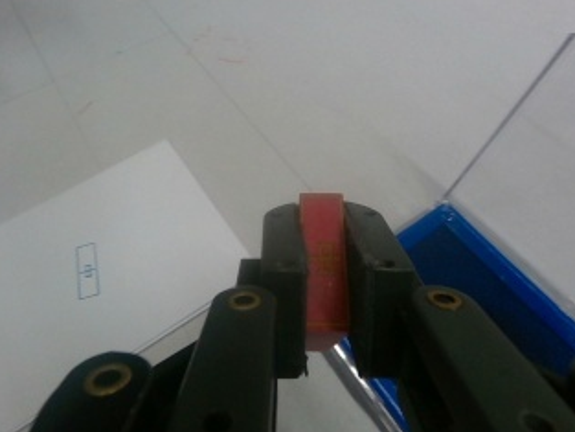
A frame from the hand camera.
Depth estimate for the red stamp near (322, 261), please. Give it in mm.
94 mm.

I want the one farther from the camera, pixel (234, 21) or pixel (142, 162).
Pixel (234, 21).

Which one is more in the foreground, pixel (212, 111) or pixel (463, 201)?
Pixel (463, 201).

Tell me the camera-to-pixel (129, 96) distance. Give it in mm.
264 mm.

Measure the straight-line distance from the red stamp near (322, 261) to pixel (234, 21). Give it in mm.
267 mm.

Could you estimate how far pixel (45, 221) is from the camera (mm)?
213 mm.

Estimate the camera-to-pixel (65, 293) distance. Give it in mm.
192 mm.

